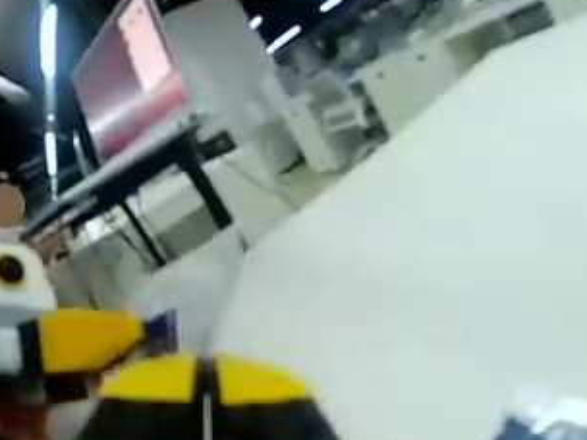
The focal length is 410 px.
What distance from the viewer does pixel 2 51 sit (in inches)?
26.81

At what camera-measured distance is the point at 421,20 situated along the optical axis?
4660 millimetres

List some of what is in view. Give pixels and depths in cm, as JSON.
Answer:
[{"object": "white table", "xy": [522, 224], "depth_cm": 24.0}]

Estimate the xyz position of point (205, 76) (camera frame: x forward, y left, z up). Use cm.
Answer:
(434.2, 97.3, 164.7)

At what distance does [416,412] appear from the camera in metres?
0.161

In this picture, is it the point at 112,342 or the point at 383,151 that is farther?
the point at 383,151

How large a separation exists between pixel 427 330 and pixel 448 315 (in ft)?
0.048

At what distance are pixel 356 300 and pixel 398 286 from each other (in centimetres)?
3.1

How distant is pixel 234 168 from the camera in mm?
1957

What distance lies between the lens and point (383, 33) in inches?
186.31

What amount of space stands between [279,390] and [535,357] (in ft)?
0.407

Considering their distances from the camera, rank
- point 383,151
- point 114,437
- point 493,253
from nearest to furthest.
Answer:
point 114,437
point 493,253
point 383,151

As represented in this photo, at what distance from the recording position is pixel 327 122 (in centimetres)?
347.2

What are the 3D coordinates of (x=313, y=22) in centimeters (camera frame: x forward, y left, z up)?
(480.7, -34.9, 253.2)

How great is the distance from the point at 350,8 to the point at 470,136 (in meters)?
5.113

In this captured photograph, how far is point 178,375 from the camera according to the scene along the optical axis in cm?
10.2

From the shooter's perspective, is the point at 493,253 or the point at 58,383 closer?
the point at 58,383

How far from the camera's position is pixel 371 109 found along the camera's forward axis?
321.2cm
